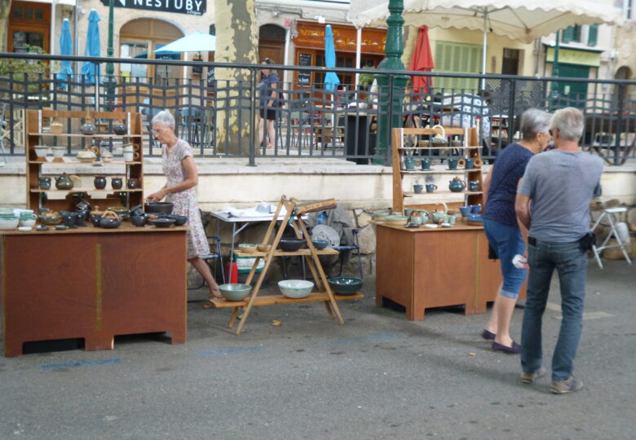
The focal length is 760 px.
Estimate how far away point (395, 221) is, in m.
7.02
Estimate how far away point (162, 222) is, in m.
5.89
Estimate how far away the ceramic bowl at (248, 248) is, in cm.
644.1
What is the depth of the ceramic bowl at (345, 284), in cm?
675.8
